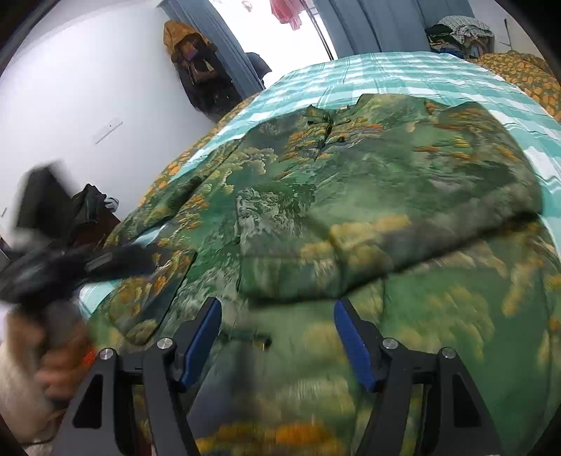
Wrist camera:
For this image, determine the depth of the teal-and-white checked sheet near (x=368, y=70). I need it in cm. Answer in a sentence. The teal-and-white checked sheet near (x=368, y=70) sits 63.0cm from the camera.
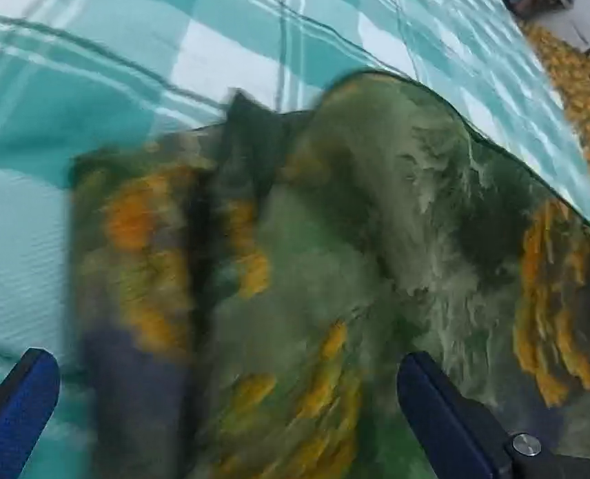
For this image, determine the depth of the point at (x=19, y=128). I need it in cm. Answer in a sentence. The point at (x=19, y=128) sits 15.4cm from the camera.
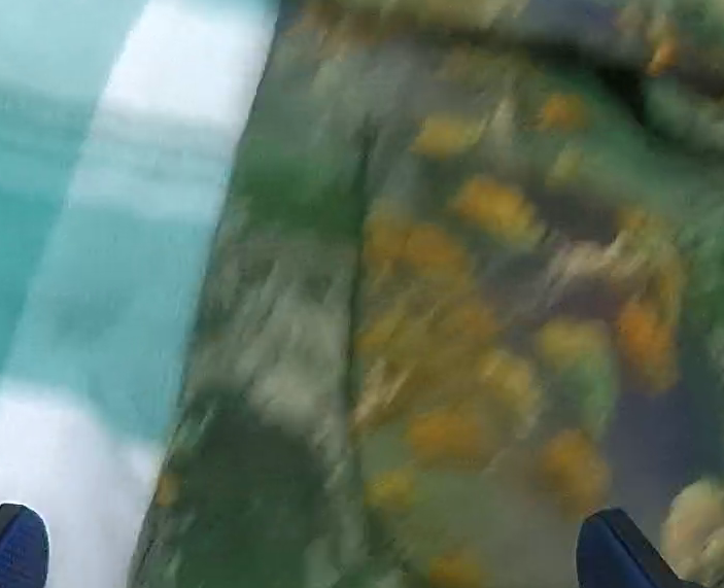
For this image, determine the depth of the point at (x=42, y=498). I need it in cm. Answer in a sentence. The point at (x=42, y=498) sits 11.7cm from the camera.
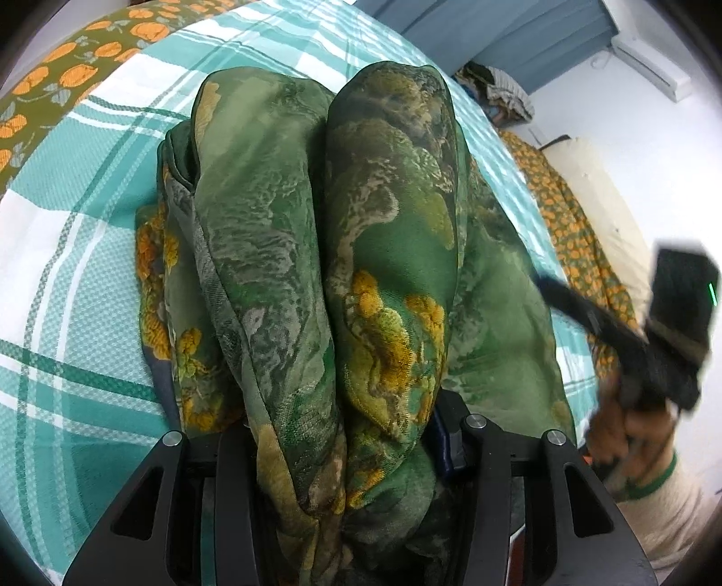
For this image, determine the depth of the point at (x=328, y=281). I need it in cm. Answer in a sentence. The point at (x=328, y=281) sits 7.5cm from the camera.
